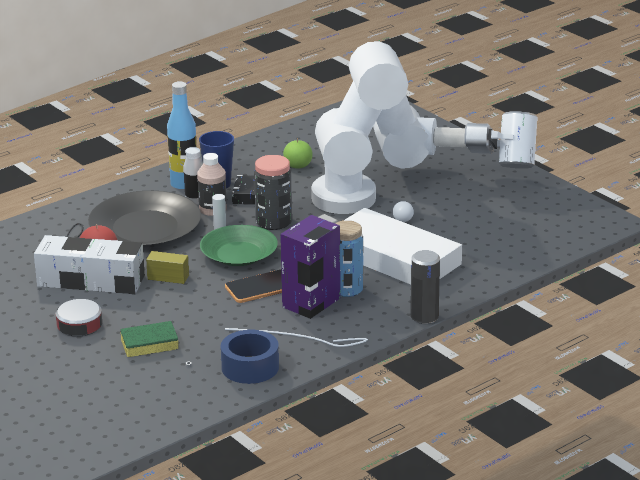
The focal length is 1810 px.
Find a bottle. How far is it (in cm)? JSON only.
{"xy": [179, 134], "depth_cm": 379.5}
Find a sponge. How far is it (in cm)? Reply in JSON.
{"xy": [149, 339], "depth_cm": 330.2}
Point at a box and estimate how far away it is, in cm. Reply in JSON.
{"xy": [399, 244], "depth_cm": 355.2}
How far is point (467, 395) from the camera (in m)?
4.723
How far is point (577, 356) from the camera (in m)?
4.877
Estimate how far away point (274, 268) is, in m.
3.567
